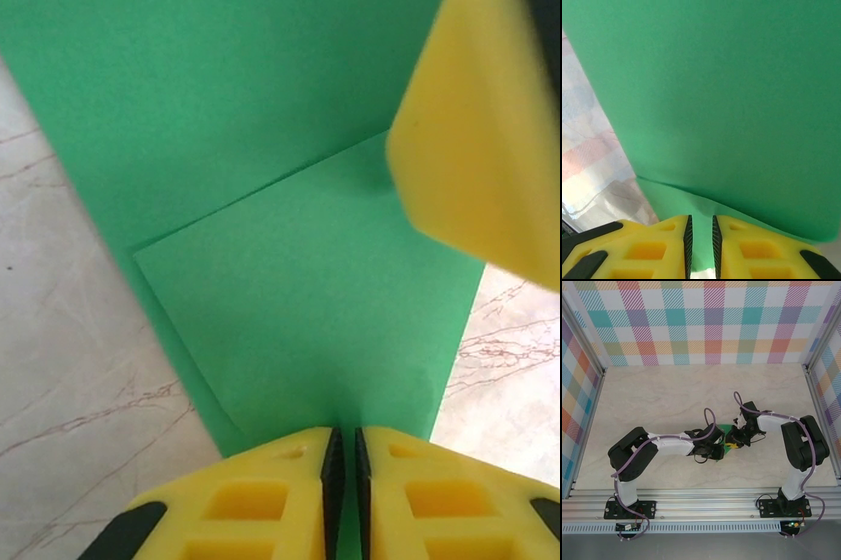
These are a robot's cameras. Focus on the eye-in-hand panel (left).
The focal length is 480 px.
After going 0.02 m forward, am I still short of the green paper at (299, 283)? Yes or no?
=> no
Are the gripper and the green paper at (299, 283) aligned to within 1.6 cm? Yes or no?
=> no
